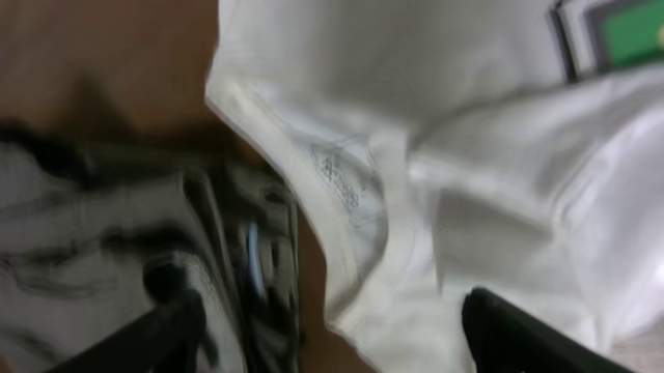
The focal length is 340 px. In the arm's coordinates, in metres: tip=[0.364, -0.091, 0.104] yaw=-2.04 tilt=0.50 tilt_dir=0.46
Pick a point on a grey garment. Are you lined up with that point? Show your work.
Grey garment: pixel (84, 316)
Spot straight below the gripper: (406, 219)
Gap right in the image ≈ -0.212 m
Gap up in the image ≈ -0.083 m
Image right, in the arm's axes = (cos(yaw), sin(yaw)) = (cos(-2.04), sin(-2.04)) = (-0.452, -0.892)
Image up, in the arm's axes = (-sin(yaw), cos(yaw)) = (0.892, -0.452)
Move = gap right · image right + gap up · image up = -0.212 · (-0.452, -0.892) + (-0.083) · (0.892, -0.452) = (0.022, 0.227) m
New position = tip + move = (0.364, -0.091) + (0.022, 0.227) = (0.386, 0.136) m
Distance to move = √(0.022² + 0.227²) = 0.228 m
Lined up (within 0.02 m)? 0.228 ≥ 0.02, so no
